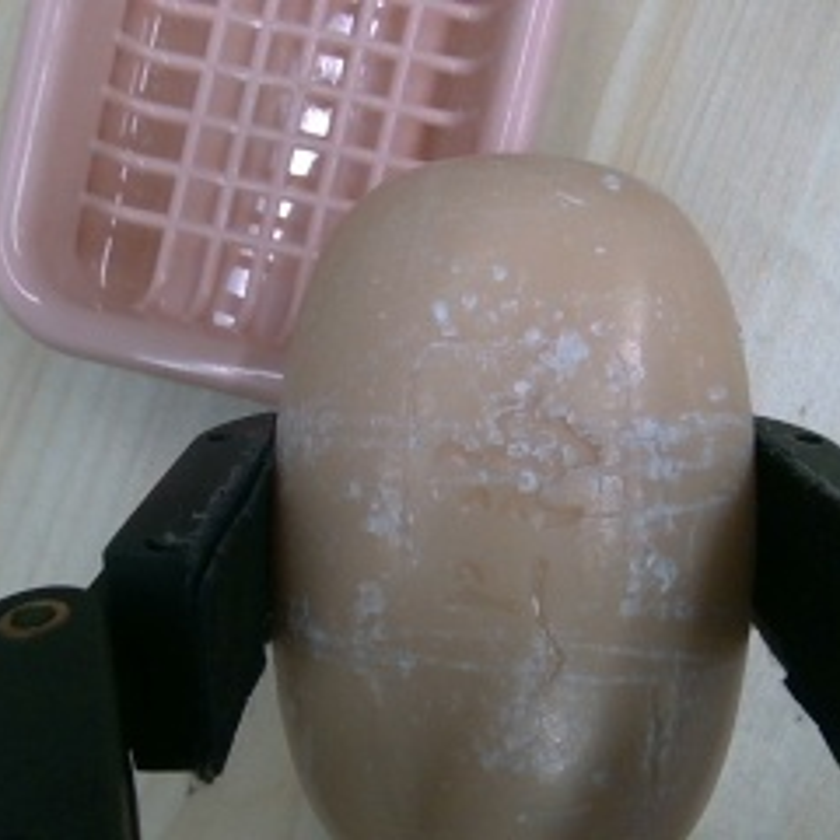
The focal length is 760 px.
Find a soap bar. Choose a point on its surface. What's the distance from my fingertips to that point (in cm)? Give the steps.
Where the fingertips would meet: at (502, 470), depth ≈ 11.4 cm
Soap bar: at (512, 565), depth ≈ 7.4 cm
Forward = object depth - fingertip depth = 7.4 - 11.4 = -4.0 cm
Right of the fingertips ≈ -0.2 cm
Down from the fingertips ≈ 0.7 cm
Straight-line distance = sqrt(forward^2 + right^2 + down^2) = sqrt((-4.0)^2 + (-0.2)^2 + 0.7^2) = 4.1 cm
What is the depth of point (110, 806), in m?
0.048
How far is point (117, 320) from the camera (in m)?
0.125
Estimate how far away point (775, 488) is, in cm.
8.6
